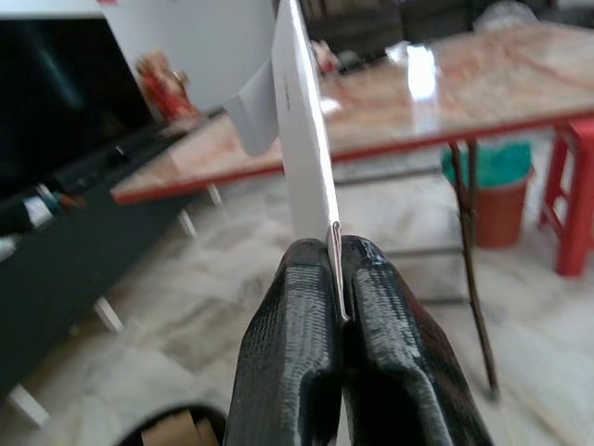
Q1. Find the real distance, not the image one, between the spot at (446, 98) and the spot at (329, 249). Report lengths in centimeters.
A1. ~56.5cm

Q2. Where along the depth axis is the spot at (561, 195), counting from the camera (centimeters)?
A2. ~119.5cm

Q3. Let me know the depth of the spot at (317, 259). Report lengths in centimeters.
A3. ~7.5cm

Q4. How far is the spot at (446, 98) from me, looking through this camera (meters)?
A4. ~0.569m

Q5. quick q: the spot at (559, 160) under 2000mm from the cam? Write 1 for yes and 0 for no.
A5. 1

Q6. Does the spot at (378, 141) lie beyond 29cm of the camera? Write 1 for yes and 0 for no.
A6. 1

